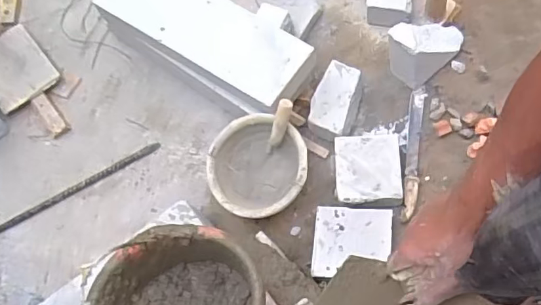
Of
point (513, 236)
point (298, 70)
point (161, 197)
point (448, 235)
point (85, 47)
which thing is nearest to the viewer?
point (448, 235)

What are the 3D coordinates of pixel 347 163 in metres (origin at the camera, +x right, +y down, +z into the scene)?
(0.215, 0.031, 1.393)

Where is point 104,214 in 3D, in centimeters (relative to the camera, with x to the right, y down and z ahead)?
(-46.5, 18.3, 162.1)

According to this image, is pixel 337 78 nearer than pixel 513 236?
No

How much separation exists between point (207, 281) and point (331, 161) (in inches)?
21.74

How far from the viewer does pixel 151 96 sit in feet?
5.737

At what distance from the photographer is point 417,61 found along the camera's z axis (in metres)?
1.446

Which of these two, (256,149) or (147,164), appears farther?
(147,164)

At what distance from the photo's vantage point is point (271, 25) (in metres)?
1.490

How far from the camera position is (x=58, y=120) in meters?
1.784

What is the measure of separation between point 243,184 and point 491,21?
0.948m

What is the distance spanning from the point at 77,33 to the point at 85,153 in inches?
19.87

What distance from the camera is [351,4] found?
5.610 ft

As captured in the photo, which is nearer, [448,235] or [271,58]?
[448,235]

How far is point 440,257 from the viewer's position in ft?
1.955

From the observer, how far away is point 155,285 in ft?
3.499

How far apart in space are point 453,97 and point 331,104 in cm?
38.1

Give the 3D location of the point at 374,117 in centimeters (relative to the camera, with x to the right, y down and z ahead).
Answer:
(32.5, -10.6, 155.1)

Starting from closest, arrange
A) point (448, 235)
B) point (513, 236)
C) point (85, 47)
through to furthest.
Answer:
point (448, 235) → point (513, 236) → point (85, 47)

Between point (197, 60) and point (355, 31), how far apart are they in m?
0.529

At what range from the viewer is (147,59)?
1.771 meters

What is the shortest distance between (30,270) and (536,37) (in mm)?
1669

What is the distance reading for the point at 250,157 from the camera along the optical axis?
1.443 meters
